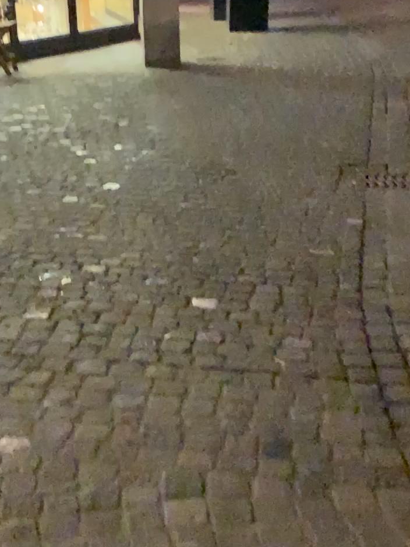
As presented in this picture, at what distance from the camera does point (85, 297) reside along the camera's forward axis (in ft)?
11.4

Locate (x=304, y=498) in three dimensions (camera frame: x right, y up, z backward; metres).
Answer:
(0.24, -0.55, -2.27)

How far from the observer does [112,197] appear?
4.72m

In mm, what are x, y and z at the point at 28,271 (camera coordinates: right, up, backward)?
(-714, 7, -3724)

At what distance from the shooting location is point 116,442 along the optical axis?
8.18 feet

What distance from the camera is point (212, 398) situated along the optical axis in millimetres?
2741

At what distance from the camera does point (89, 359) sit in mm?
2977

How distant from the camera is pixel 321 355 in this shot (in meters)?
3.04

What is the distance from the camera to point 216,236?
415 cm

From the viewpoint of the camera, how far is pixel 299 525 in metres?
2.17

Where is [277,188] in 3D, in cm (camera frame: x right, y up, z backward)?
(38, 45, -486)

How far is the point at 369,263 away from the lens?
151 inches
